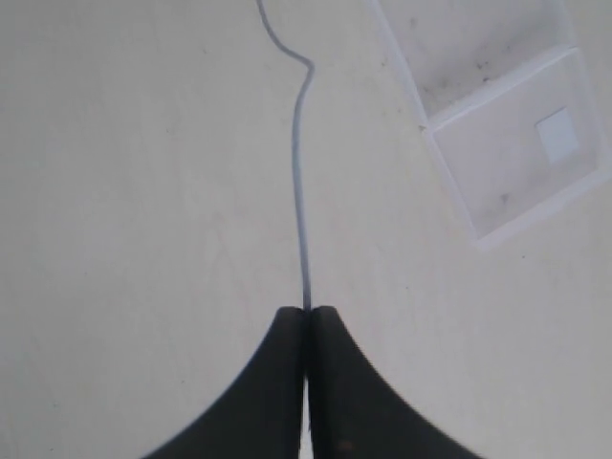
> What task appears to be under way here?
Handling a cable or cord
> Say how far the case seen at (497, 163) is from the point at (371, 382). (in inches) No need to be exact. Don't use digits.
Eleven inches
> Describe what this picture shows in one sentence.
A gripper is over a pale surface with a long, thin cord running up from its fingertips and a divided, open container at the upper right.
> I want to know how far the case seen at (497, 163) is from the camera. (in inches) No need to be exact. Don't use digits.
Thirteen inches
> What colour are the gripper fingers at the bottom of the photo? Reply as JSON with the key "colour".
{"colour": "black"}
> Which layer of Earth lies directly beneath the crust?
The mantle
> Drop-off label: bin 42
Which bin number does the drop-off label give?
The label gives bin 42.
